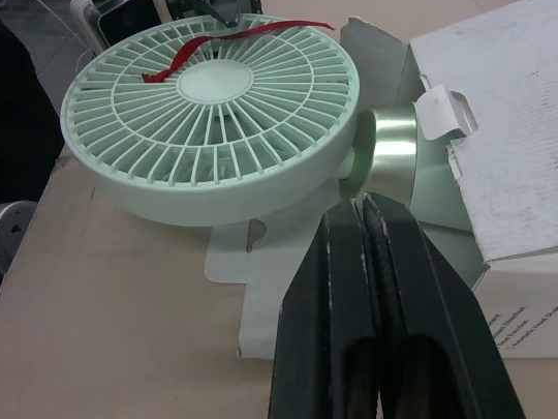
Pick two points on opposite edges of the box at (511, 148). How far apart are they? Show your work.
True span: about 17.4 cm
Endpoints: (491, 12), (543, 356)
Span in pixels = sqrt((543 - 491)^2 + (356 - 12)^2) = 348 px
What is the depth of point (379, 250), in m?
0.071
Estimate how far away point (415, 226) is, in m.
0.075
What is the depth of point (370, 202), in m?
0.084
